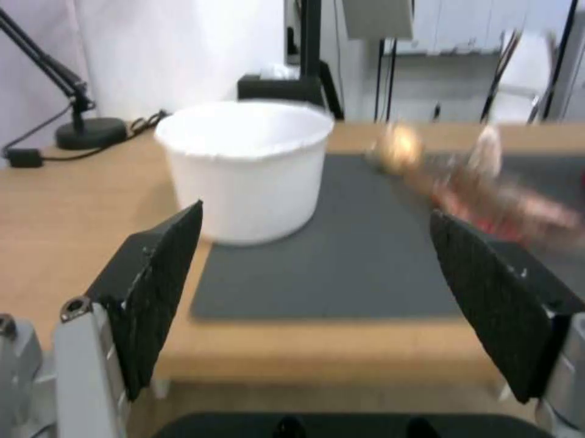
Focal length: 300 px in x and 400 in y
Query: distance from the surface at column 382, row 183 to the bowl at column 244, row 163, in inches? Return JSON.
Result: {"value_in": 11.2}
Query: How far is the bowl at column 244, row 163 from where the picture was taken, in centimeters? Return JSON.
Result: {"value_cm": 30.5}
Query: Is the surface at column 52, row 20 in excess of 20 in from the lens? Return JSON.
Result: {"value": true}
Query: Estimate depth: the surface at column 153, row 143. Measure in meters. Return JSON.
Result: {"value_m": 0.678}
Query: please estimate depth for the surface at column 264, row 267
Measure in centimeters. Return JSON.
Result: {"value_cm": 33.3}
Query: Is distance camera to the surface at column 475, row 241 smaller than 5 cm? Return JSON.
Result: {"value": false}
